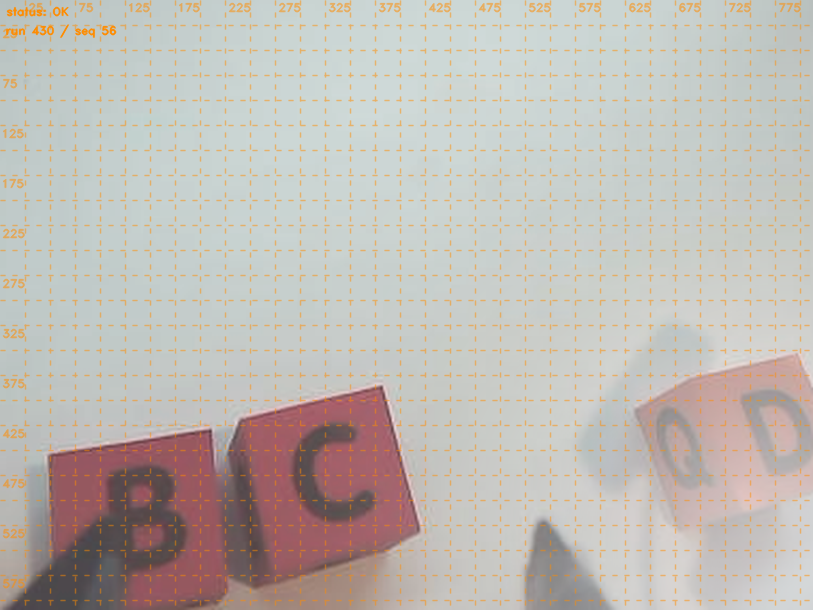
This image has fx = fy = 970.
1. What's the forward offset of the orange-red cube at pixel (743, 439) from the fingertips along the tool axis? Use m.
0.205 m
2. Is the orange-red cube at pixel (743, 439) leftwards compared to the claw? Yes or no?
no
